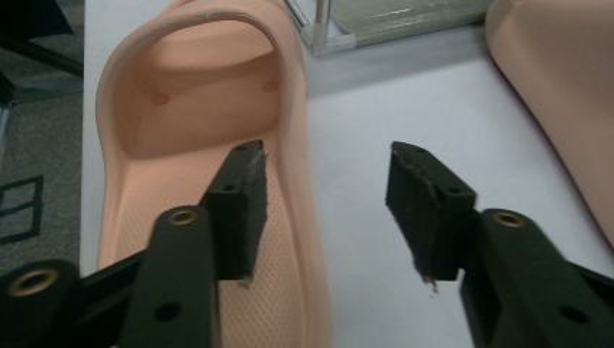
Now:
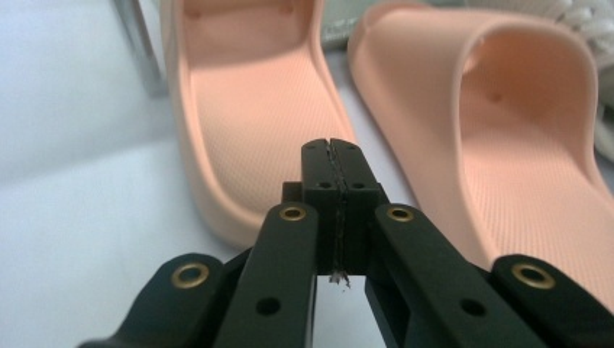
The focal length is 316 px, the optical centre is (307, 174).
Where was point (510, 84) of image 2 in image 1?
out of view
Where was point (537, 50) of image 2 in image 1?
out of view
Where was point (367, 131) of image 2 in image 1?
[506, 100]
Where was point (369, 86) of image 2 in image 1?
[514, 57]
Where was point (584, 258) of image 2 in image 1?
out of view
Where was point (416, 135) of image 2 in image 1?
[570, 101]
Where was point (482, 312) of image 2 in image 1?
on the gripper
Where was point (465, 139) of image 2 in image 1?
out of view
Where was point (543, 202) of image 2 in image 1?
out of view
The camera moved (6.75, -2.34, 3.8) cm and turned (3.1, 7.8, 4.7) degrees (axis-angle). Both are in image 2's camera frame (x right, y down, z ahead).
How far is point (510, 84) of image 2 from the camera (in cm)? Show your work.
Match in image 1: out of view, so can't triangulate
Estimated depth: about 20.1 cm
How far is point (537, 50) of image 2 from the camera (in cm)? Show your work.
Match in image 1: out of view, so can't triangulate
Estimated depth: about 16.9 cm
